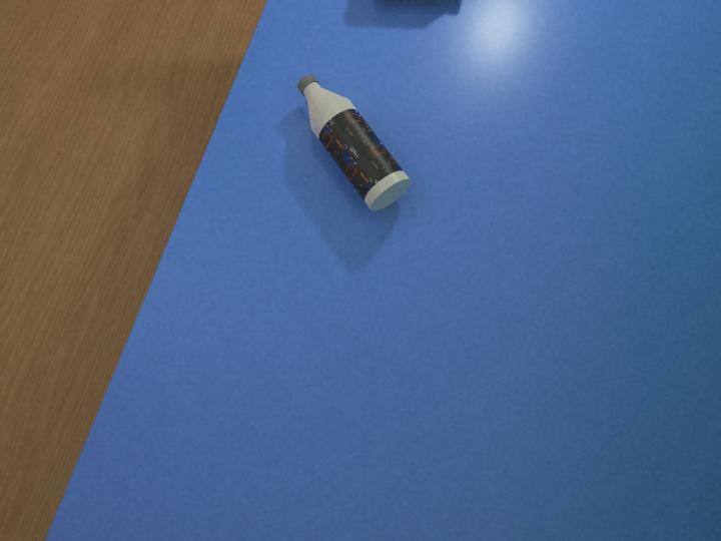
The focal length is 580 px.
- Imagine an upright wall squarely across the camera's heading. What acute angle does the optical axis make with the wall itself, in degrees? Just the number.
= 16
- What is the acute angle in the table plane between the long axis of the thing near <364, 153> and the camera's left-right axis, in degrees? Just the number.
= 56
